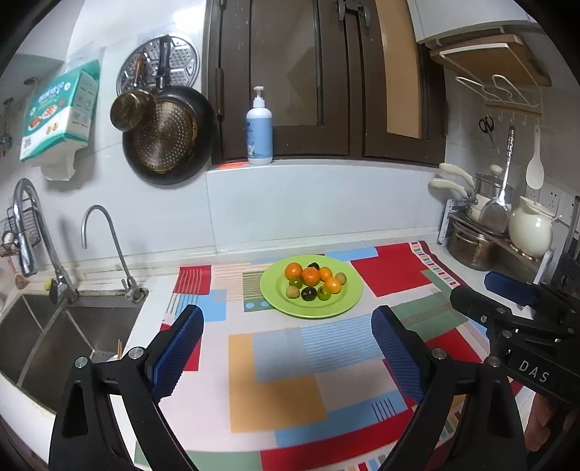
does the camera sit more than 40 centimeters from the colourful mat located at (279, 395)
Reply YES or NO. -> NO
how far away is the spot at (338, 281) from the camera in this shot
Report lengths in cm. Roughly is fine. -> 45 centimeters
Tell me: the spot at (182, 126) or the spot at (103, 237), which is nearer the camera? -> The spot at (182, 126)
